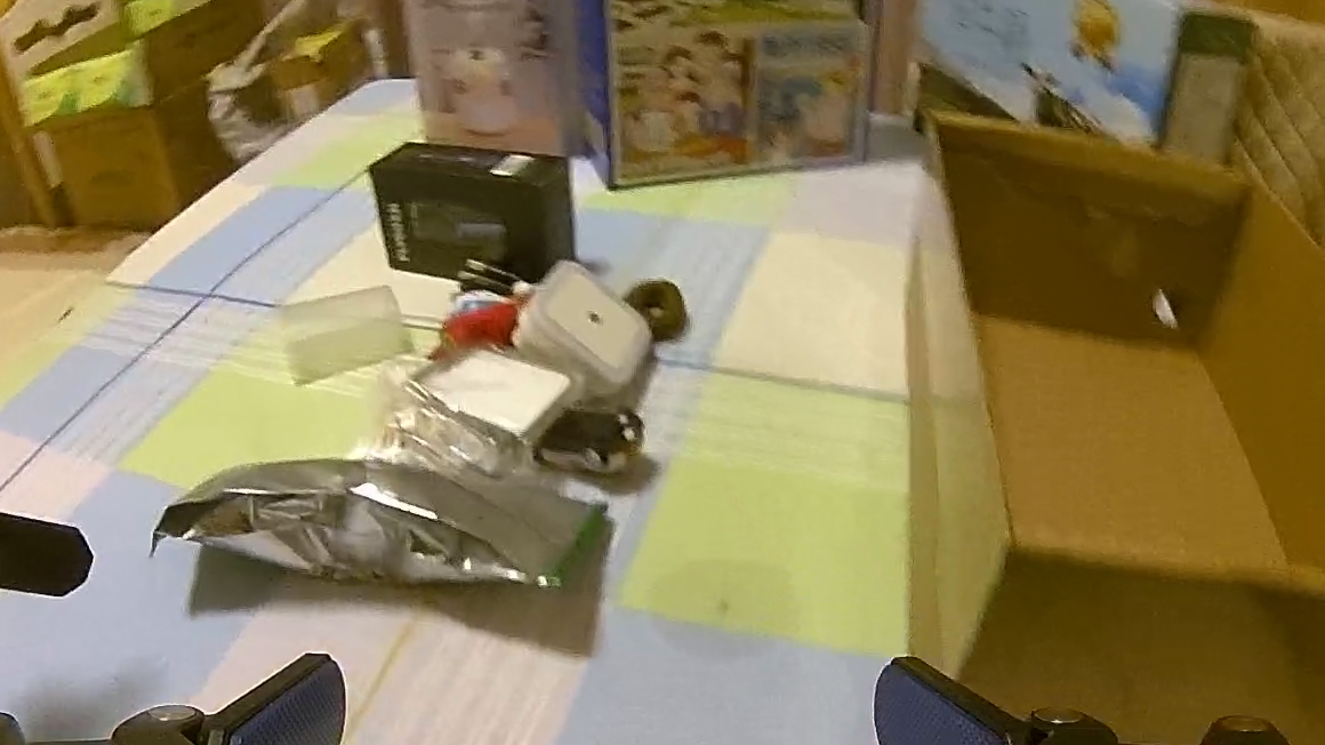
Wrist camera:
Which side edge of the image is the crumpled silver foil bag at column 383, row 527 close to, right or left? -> left
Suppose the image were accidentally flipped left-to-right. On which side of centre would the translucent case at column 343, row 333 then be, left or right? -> right
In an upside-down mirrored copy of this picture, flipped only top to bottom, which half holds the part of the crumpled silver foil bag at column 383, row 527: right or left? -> left
